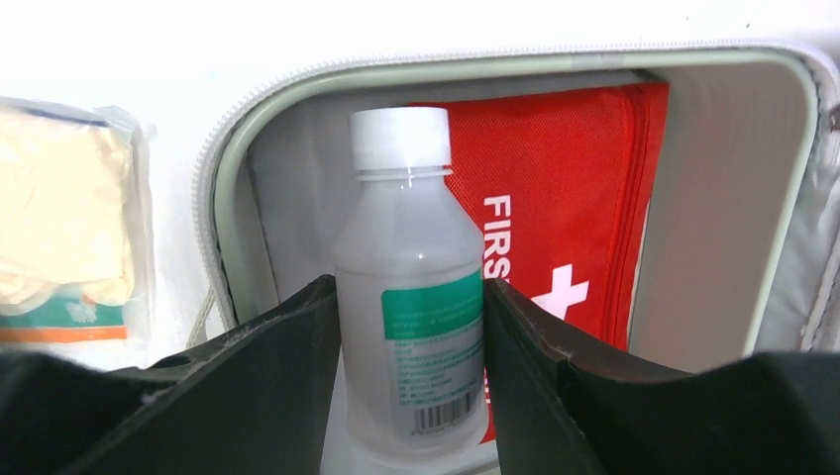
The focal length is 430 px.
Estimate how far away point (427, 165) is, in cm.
10.9
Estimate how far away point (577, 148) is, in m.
0.188
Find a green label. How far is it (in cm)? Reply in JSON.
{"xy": [427, 312], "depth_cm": 10.8}
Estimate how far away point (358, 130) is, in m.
0.109
